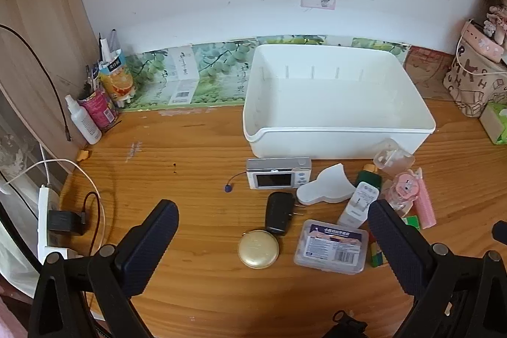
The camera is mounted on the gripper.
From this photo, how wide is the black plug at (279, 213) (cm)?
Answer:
The black plug at (279, 213): about 3.7 centimeters.
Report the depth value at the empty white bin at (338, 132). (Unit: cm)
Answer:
It's roughly 30.5 centimeters from the lens.
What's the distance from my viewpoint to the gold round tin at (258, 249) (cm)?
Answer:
The camera is 26.4 centimeters from the gold round tin at (258, 249).
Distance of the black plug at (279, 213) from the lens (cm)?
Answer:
Depth: 29.1 centimeters.
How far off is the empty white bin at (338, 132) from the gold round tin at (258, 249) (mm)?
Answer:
190 millimeters
